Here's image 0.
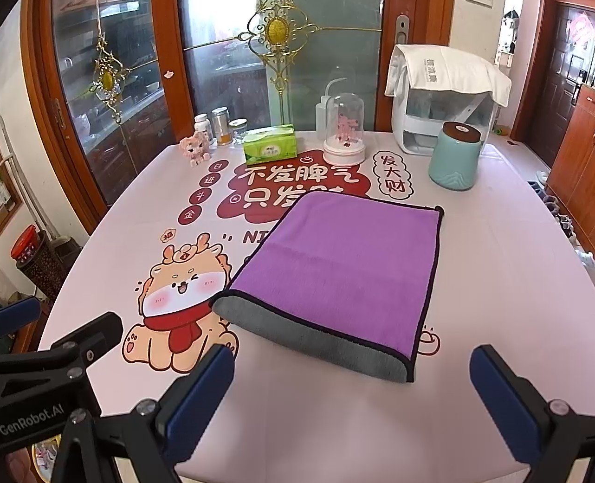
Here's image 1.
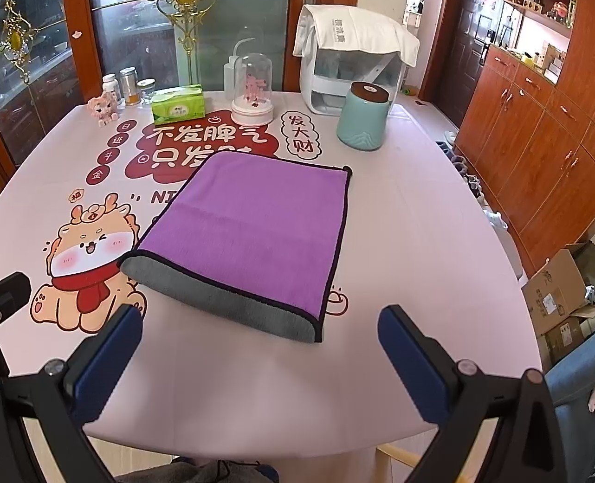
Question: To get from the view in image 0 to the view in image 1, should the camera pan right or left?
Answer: right

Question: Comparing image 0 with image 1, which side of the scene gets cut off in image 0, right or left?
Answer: right

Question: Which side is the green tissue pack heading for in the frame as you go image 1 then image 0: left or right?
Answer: right

